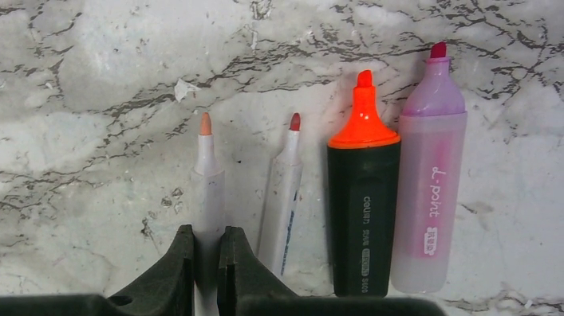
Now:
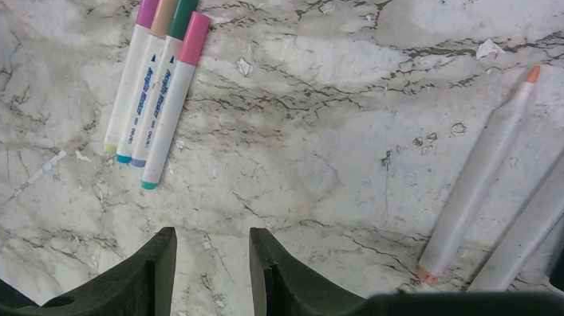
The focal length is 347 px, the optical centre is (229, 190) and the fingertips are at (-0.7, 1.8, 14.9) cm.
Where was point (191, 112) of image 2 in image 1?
out of view
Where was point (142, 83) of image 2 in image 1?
out of view
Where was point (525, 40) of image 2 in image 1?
[212, 72]
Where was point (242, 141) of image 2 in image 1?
out of view
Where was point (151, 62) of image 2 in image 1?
out of view
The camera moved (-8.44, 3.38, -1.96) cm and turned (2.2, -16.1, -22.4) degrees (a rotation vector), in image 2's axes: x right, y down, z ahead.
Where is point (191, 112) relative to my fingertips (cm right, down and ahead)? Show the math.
In image 1: out of view, so can't triangulate
Estimated depth ≈ 23.3 cm
Right of the camera = (x - centre x) · depth / focal length = (191 - 229) · 23.3 / 347 = -2.6 cm
Down from the camera = (y - centre y) · depth / focal length = (112 - 190) · 23.3 / 347 = -5.2 cm
Offset = (right, down, depth) - fingertips = (-2.6, -5.2, 23.3) - (-0.7, 1.8, 14.9) = (-1.9, -7.0, 8.4) cm
Is that point where the fingertips would close? no
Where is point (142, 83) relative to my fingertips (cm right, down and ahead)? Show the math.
In image 1: out of view, so can't triangulate
Estimated depth ≈ 23.2 cm
Right of the camera ≈ -5.9 cm
Down from the camera ≈ -7.3 cm
Offset = (right, down, depth) - fingertips = (-5.9, -7.3, 23.2) - (-0.7, 1.8, 14.9) = (-5.2, -9.1, 8.3) cm
Is that point where the fingertips would close? no
